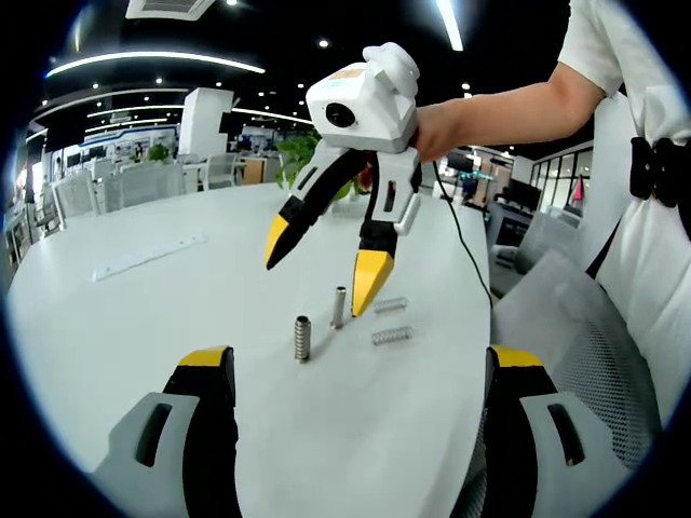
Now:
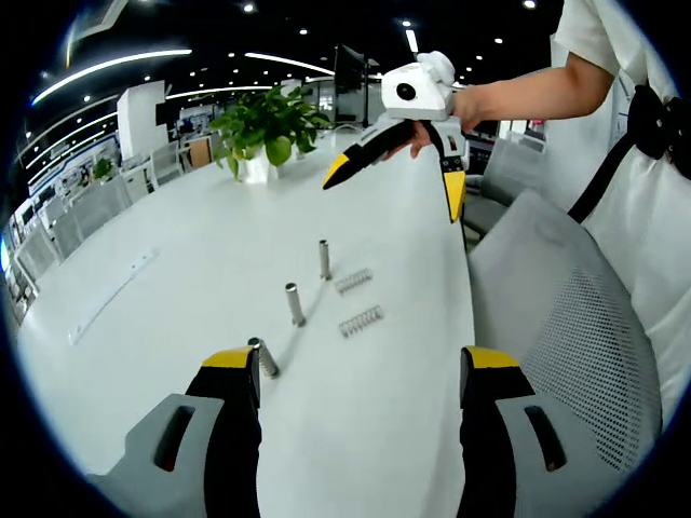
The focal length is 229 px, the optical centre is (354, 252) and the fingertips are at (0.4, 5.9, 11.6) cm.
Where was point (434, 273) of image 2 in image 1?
[461, 314]
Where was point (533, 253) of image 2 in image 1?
[550, 306]
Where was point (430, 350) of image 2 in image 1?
[450, 371]
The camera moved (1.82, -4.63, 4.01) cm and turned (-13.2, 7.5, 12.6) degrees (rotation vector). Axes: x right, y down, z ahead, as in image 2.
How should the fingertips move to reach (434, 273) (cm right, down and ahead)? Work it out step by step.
Same point in image 1: (461, 314)
Lens distortion: too large to triangulate
Depth ≈ 32.5 cm
Right of the camera ≈ 12.0 cm
Down from the camera ≈ 3.1 cm
Offset = (right, down, depth) - fingertips = (12.0, 3.1, 32.5) - (0.4, 5.9, 11.6) = (11.6, -2.8, 20.9) cm
Would the fingertips close on that exact spot? no
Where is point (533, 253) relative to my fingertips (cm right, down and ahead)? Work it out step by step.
Same point in image 1: (550, 306)
Lens distortion: too large to triangulate
Depth ≈ 22.9 cm
Right of the camera ≈ 23.3 cm
Down from the camera ≈ 0.1 cm
Offset = (right, down, depth) - fingertips = (23.3, 0.1, 22.9) - (0.4, 5.9, 11.6) = (22.9, -5.8, 11.3) cm
Would the fingertips close on that exact spot? no
